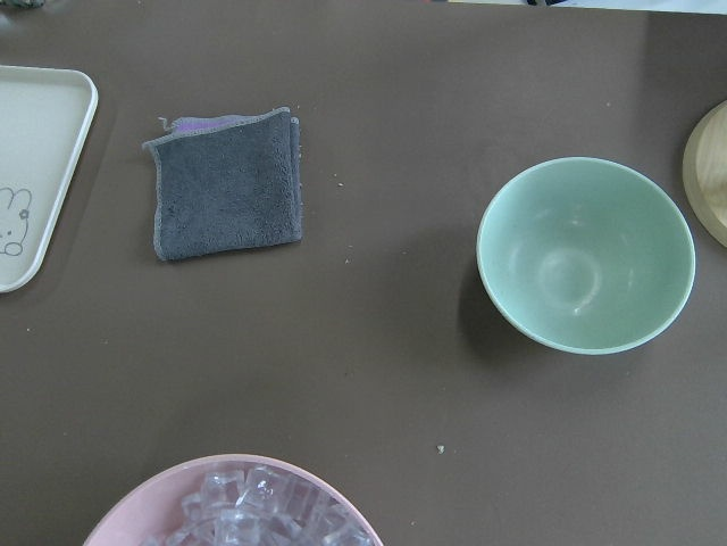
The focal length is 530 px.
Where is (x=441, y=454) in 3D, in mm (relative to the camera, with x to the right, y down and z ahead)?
(54, 129, 370)

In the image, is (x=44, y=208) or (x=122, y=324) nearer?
(x=122, y=324)

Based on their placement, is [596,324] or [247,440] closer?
[596,324]

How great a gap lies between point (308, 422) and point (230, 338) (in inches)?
3.61

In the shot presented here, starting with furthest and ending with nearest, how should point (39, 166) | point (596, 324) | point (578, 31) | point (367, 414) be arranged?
1. point (39, 166)
2. point (578, 31)
3. point (367, 414)
4. point (596, 324)

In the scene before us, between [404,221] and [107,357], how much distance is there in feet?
0.870

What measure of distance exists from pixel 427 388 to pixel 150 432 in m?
0.215

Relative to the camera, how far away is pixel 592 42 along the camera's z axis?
448 mm

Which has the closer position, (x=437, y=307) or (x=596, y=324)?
(x=596, y=324)

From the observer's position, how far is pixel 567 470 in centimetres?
35.6

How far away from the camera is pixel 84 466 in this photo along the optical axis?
0.402 meters

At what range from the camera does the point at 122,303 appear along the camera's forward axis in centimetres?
43.8

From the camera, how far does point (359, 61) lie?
1.559 ft

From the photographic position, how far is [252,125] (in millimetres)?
459

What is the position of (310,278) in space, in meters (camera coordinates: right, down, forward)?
(-0.043, 0.005, 0.421)

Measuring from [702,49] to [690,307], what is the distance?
0.222 metres

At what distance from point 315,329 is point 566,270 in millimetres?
193

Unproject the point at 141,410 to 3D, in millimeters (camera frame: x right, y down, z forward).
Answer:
(-174, 108, 409)

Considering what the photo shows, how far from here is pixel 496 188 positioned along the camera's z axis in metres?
0.422

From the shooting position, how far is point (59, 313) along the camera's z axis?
1.454 feet

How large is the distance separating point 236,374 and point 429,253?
17.8cm

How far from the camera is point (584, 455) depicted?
357mm

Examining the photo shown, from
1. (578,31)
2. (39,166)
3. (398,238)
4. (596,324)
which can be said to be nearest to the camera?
(596,324)
